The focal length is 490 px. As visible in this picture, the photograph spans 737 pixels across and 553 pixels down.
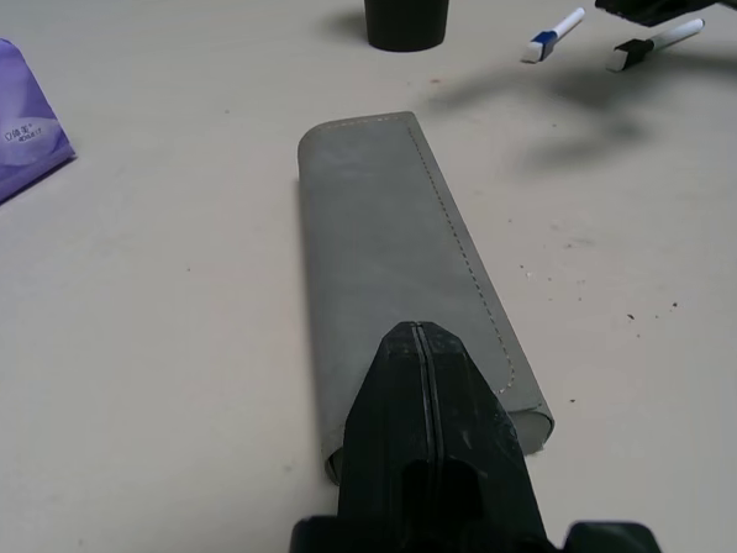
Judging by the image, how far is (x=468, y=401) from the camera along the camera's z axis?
0.293 feet

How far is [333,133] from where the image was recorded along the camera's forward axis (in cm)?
20.6

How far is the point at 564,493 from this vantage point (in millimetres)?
126

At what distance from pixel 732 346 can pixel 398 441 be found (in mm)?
138

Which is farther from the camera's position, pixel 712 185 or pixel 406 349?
pixel 712 185

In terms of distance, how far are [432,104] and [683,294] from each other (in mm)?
182

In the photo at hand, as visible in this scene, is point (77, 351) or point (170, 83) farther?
point (170, 83)

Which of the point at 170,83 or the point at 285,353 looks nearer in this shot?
the point at 285,353

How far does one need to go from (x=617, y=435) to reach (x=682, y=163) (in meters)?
0.165

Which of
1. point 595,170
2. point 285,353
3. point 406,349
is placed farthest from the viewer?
point 595,170

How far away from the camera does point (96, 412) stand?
0.494 ft

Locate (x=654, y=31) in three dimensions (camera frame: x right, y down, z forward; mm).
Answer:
(218, -187, 368)

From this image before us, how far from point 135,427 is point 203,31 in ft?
1.247

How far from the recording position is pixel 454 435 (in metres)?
0.082

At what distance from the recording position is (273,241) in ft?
0.682

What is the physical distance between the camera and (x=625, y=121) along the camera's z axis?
0.887 feet

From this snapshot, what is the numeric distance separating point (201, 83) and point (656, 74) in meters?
0.304

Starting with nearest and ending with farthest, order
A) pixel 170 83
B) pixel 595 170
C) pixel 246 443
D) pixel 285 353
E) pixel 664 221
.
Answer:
pixel 246 443 < pixel 285 353 < pixel 664 221 < pixel 595 170 < pixel 170 83

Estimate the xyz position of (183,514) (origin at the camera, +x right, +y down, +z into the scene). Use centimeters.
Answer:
(-4.9, 6.3, 12.7)

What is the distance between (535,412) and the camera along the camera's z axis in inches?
4.44

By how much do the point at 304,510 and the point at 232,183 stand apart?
0.168m

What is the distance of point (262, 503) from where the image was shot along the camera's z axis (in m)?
0.128

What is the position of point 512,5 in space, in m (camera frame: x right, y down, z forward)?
(0.128, -0.241, 0.431)
